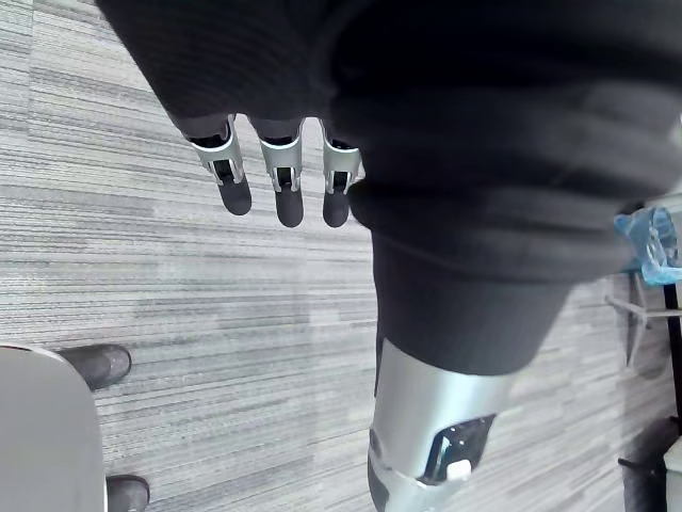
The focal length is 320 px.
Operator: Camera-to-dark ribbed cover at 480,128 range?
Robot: 5.0 centimeters
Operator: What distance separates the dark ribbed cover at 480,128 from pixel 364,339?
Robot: 66.2 centimeters
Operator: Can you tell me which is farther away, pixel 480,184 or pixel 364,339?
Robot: pixel 364,339
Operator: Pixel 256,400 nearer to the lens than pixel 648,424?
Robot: yes
